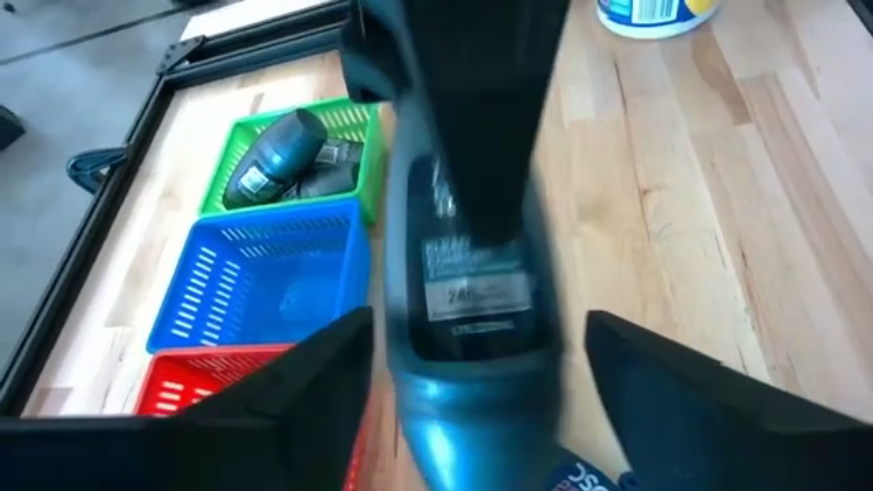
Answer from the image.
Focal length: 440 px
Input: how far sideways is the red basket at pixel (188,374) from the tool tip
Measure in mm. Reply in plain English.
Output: With respect to the gripper tips, the lateral displacement of the red basket at pixel (188,374) is 191 mm to the left.
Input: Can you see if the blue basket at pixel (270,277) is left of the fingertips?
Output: Yes
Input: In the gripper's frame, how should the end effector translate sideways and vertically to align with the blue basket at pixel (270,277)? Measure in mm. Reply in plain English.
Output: The in-plane displacement from the gripper axis to the blue basket at pixel (270,277) amounts to 161 mm to the left and 101 mm down.
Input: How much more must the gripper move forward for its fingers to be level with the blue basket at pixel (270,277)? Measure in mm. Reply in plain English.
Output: Along the gripper's pointing direction, the blue basket at pixel (270,277) lies ahead of the fingertips by 261 mm.
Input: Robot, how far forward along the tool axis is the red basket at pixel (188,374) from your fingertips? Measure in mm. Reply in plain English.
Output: Looking down the gripper's axis, the fingertips are behind the red basket at pixel (188,374) by 168 mm.
